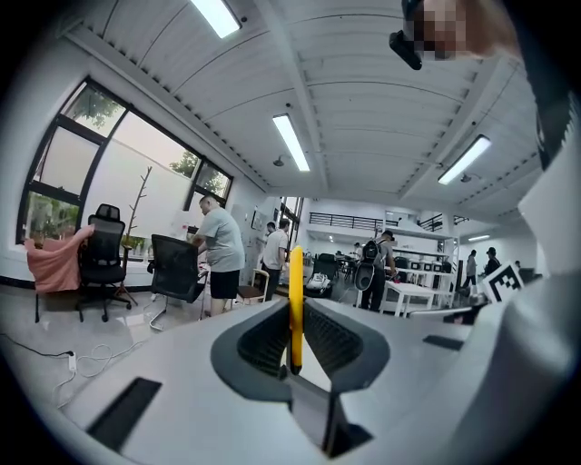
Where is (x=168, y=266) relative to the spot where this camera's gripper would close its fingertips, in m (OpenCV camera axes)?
(-1.167, 0.269, 0.895)

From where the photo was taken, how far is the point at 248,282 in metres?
3.259

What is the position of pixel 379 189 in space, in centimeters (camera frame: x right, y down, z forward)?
(225.1, -110.7, 312.1)

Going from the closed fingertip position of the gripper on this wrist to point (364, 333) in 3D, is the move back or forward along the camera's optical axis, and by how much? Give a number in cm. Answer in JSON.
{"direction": "back", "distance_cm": 5.1}

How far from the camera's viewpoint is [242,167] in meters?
3.044

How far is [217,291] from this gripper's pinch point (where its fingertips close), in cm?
153.5

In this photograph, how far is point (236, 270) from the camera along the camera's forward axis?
4.612 ft

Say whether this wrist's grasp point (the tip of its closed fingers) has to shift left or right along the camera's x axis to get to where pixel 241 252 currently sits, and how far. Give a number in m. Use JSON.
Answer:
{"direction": "left", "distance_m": 0.577}

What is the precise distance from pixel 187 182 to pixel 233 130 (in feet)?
4.395

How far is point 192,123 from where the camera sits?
164.7 cm

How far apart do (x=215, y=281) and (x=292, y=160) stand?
267.5cm

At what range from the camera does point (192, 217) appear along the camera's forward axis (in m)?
2.514

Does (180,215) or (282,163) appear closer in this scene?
(180,215)

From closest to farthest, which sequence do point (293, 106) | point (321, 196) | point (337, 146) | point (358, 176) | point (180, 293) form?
point (180, 293) → point (293, 106) → point (337, 146) → point (358, 176) → point (321, 196)

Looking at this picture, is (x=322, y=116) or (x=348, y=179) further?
(x=348, y=179)

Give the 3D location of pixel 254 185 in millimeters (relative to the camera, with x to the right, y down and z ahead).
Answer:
(-1095, -1339, 3769)

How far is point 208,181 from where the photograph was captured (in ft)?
8.791

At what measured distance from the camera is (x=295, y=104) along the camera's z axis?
144.9cm

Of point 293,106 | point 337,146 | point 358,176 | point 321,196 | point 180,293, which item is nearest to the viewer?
point 180,293

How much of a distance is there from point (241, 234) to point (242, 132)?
2.037 metres

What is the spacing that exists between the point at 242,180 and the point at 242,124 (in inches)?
60.98

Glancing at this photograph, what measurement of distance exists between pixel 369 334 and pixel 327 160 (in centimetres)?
298.6

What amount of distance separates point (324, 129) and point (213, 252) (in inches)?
89.82

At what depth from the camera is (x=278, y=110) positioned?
5.163ft

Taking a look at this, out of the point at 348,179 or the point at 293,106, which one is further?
the point at 348,179

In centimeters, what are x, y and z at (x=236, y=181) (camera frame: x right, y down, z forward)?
(-141.9, -128.9, 321.3)

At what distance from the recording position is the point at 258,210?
10.750ft
